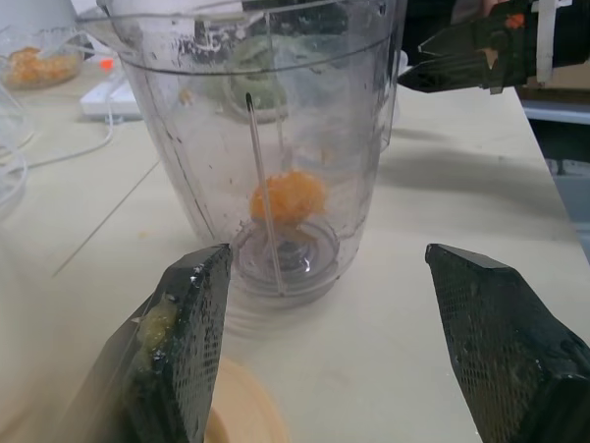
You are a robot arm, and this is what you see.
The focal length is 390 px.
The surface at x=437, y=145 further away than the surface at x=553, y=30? Yes.
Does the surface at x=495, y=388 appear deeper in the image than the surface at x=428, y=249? No.
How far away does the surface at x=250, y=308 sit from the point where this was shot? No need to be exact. Approx. 26 centimeters.
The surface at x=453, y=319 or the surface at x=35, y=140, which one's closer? The surface at x=453, y=319.
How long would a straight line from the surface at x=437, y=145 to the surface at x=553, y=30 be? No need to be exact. Approx. 15 centimeters.
